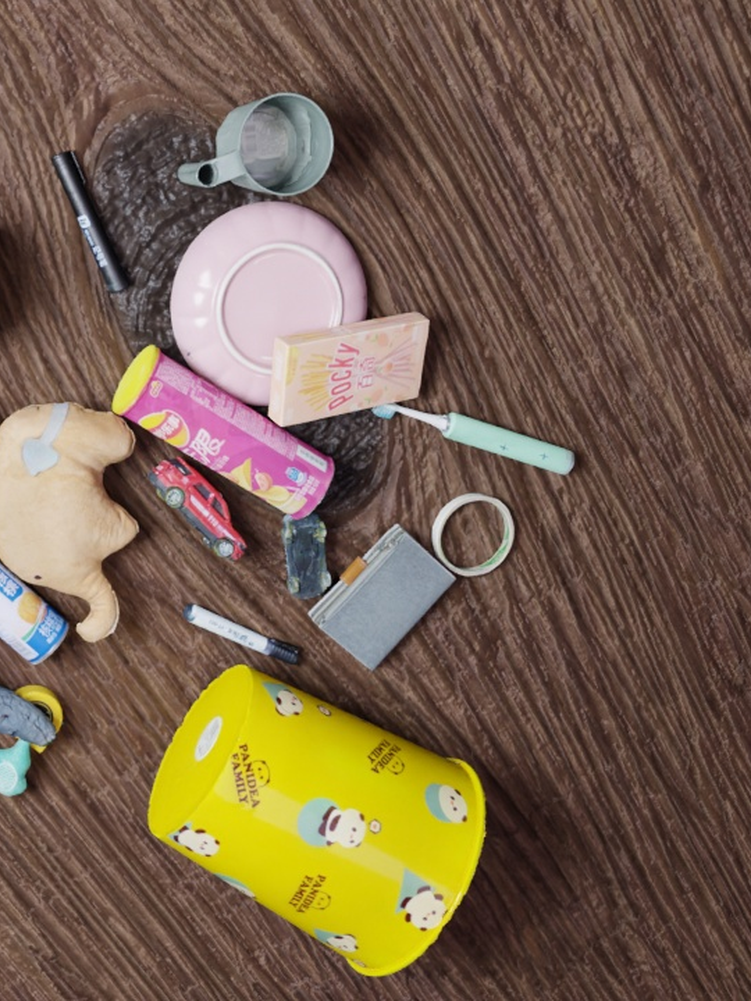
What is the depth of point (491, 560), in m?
1.304
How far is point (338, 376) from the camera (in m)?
1.186
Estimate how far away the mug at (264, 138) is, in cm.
111.9
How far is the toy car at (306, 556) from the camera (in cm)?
126.5
